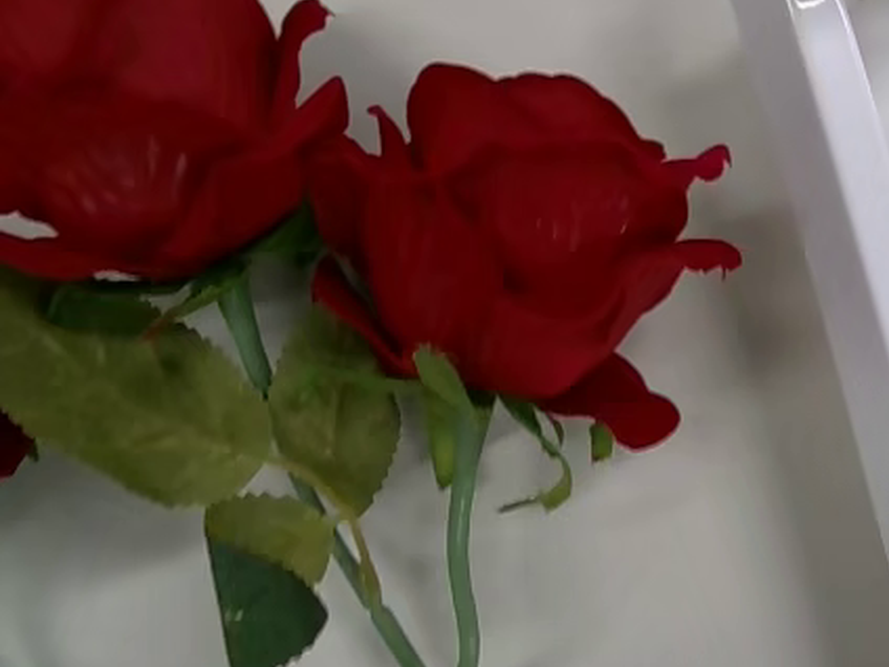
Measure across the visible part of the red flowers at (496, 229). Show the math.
True size ≈ 7.1 cm
Endpoints: (313, 169), (674, 287)
Size in the image = sqrt((674 - 313)^2 + (287 - 169)^2) = 380 px
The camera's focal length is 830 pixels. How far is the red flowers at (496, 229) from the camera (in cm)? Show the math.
Depth = focal length * true size / size in the image = 830 * 7.1 / 380 = 15.5 cm
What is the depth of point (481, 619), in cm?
21.6
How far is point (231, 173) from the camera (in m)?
0.15
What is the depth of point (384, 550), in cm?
21.5
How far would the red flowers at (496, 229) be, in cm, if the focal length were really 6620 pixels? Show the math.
Depth = focal length * true size / size in the image = 6620 * 7.1 / 380 = 123.7 cm
